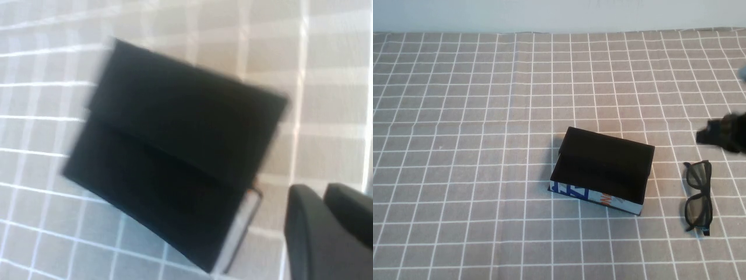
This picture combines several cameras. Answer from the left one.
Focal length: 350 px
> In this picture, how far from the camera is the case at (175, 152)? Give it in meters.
0.27 m
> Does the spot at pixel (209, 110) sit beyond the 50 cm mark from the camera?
no
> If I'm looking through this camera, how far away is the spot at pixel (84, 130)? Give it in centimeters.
32 cm
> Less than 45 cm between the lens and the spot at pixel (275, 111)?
yes
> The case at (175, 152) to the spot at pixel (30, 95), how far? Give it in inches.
9 in
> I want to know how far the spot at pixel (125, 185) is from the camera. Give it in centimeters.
29 cm
